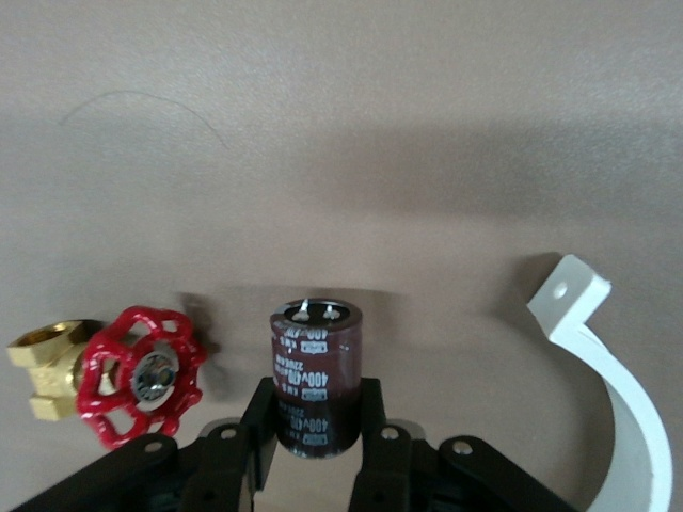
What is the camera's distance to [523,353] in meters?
0.163

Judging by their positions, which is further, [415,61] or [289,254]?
[289,254]

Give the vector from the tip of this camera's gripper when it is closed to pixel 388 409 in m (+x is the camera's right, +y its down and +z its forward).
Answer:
(0.029, 0.001, 0.012)

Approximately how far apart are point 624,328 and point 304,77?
0.150m

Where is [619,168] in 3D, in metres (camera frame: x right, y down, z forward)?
(0.094, -0.032, 0.141)

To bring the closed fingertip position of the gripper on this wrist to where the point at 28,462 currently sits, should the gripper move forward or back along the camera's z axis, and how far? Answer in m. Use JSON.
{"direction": "forward", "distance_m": 0.042}

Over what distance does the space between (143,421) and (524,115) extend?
167 mm

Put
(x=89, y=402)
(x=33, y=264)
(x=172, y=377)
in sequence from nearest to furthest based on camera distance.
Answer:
(x=89, y=402) < (x=172, y=377) < (x=33, y=264)

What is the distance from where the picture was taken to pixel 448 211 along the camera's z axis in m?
0.150

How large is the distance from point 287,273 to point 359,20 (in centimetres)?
9.3

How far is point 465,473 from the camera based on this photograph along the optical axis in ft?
0.329

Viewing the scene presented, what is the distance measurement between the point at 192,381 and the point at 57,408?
56 millimetres

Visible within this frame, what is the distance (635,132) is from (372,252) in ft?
0.320

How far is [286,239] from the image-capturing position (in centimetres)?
15.9

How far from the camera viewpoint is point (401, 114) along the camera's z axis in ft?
0.468

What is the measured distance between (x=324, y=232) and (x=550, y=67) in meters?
0.094

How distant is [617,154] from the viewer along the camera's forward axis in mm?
140

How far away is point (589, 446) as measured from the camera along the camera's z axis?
0.565ft

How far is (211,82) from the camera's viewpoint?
0.478 feet

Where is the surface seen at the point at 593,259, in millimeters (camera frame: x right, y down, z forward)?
(91, 0, 150)

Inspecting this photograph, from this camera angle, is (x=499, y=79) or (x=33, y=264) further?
(x=33, y=264)

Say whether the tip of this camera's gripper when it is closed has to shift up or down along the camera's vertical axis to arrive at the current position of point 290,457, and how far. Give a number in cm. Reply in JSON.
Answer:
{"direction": "down", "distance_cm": 2.8}

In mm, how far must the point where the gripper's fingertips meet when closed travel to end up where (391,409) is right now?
32

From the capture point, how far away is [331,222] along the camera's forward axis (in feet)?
0.510

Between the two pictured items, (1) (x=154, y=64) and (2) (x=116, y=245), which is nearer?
(1) (x=154, y=64)

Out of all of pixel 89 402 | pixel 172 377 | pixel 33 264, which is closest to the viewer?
pixel 89 402

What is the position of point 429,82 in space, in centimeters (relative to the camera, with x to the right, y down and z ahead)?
(2.9, -6.0, 13.9)
